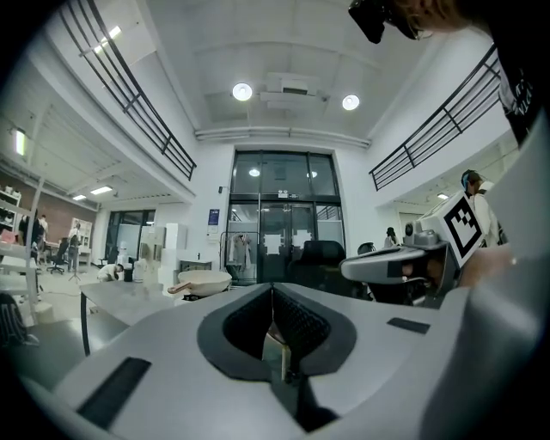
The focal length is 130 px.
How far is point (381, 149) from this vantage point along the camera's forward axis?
10.187 ft

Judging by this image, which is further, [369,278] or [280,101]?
[280,101]

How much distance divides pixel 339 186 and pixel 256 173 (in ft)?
8.89

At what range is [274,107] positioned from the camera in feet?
10.75

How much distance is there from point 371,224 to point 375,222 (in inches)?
7.80

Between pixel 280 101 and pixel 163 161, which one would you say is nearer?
pixel 163 161

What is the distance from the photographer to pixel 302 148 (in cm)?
406.6

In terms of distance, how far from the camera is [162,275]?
244.4 cm

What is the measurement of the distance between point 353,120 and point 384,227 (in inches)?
142.69

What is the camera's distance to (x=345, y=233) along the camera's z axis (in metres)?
3.47

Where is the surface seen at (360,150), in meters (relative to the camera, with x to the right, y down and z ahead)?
(3.324, -2.599, 3.959)

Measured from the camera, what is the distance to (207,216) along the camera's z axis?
333.8 cm

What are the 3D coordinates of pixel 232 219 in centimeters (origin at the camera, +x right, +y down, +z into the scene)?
(-112.3, -1.6, 364.0)

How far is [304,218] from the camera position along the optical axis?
3.66 metres

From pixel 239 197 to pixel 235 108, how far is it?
3177 mm

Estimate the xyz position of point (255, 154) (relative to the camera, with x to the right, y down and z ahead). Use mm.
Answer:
(-560, -2330, 4275)

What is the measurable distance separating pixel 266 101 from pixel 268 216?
3488mm

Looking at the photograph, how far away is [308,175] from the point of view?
13.330 ft

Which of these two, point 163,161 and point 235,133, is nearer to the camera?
point 163,161

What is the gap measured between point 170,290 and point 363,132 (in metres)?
5.96

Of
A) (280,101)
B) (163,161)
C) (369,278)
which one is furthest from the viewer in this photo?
(280,101)

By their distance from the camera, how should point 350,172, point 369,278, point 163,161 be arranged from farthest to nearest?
point 350,172
point 163,161
point 369,278

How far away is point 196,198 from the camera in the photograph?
11.365 ft
